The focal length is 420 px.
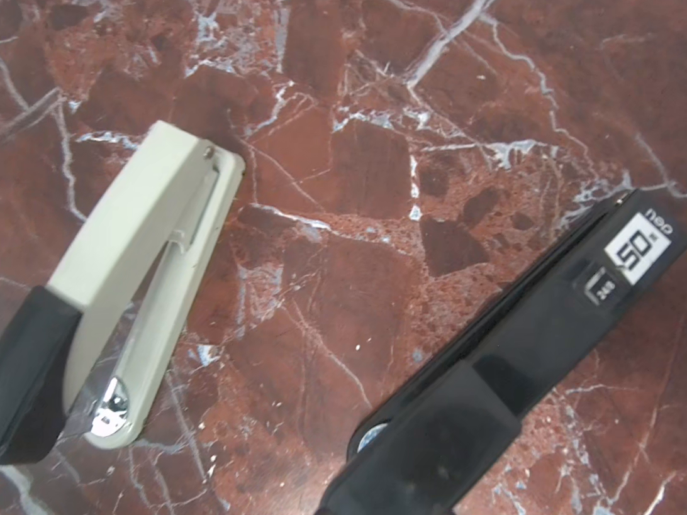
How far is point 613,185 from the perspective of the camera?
16.6cm

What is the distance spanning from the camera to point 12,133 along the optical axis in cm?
27.3

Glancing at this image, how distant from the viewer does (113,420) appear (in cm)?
21.8

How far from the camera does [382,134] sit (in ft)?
0.66

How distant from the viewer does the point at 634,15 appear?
172 millimetres

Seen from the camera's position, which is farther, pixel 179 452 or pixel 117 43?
pixel 117 43

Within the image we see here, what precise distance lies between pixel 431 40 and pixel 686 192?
12.3cm

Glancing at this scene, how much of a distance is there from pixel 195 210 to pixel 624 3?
8.03 inches

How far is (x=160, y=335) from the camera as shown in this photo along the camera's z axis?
215mm

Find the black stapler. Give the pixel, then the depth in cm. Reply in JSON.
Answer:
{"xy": [509, 375], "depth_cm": 12.3}

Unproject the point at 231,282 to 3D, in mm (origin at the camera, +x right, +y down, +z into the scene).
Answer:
(-54, 13, 216)

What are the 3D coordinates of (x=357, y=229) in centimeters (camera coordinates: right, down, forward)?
(0.7, -1.1, 19.9)

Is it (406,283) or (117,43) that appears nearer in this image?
(406,283)

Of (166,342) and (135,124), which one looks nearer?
(166,342)

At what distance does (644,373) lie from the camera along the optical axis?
154mm

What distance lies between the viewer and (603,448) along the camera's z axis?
6.13 inches

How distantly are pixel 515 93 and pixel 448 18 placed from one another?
0.05 meters

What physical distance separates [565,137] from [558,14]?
51 mm
